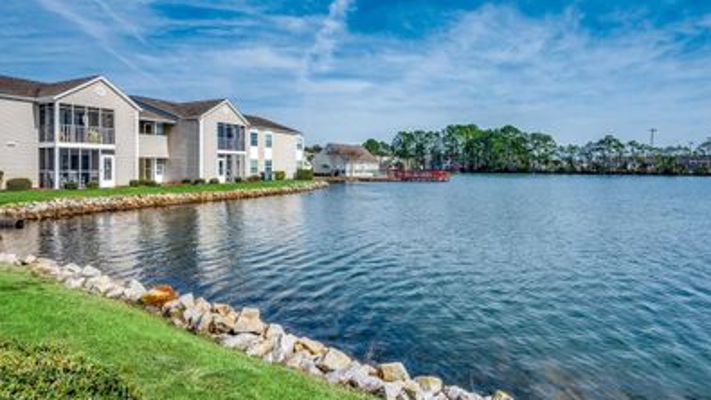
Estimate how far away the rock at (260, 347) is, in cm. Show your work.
Endpoints: (249, 355), (271, 341)
Physical size: about 39.1 cm
Size in pixels = sqrt((271 - 249)^2 + (355 - 341)^2) = 26 px
Focal length: about 450 px
Depth = focal length * physical size / size in pixels = 450 * 39.1 / 26 = 676.7 cm
